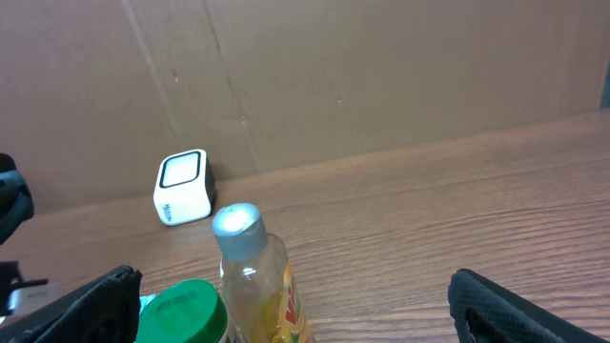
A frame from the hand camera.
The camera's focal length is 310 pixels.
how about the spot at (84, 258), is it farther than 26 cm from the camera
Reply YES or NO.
YES

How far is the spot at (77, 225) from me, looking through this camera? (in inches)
24.7 in

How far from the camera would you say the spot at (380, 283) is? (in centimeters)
32.5 cm

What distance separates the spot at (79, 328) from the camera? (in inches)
2.7 in

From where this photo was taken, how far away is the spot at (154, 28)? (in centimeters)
55.1 cm

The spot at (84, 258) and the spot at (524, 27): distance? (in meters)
0.825 m

